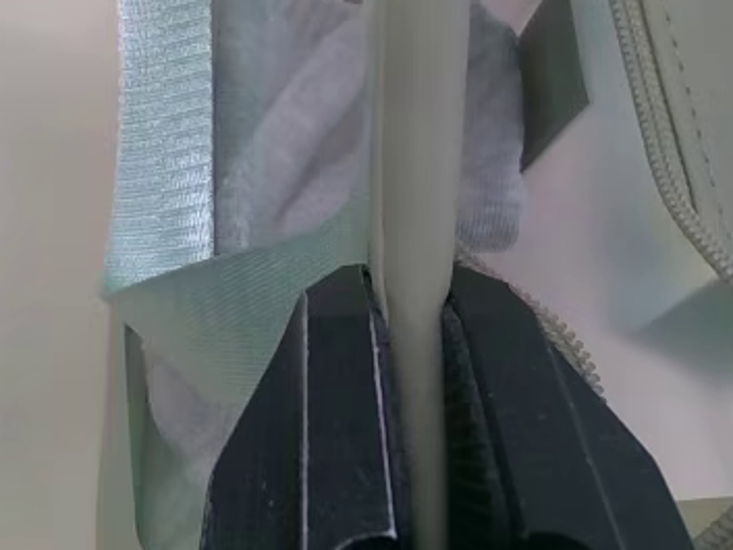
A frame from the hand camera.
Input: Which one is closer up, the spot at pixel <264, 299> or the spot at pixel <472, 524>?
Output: the spot at pixel <472, 524>
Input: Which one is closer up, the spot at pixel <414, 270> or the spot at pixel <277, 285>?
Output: the spot at pixel <414, 270>
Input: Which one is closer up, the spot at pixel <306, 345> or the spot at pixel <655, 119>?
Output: the spot at pixel <306, 345>
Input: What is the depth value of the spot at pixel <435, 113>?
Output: 3.2 inches
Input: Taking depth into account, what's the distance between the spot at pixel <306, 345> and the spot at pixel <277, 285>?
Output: 1.7 inches
